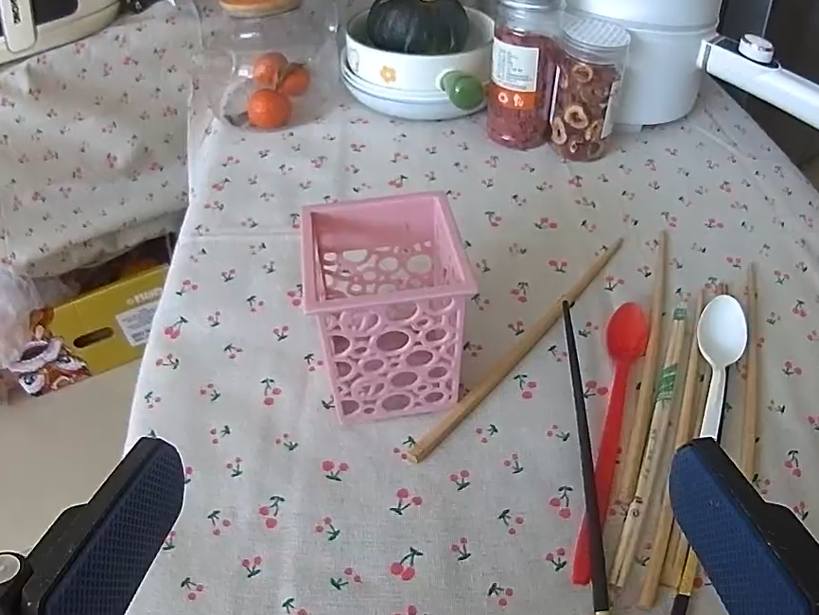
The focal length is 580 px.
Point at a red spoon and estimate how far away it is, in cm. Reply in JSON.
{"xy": [615, 395], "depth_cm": 32.7}
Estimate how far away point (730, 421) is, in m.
0.32
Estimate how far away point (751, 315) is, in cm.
37.7
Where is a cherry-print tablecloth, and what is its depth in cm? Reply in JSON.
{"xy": [355, 585], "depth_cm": 25.1}
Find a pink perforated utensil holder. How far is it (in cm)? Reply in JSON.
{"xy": [388, 306], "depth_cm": 25.2}
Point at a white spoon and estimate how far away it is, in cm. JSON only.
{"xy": [719, 348], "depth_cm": 34.2}
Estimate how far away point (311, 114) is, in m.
0.55
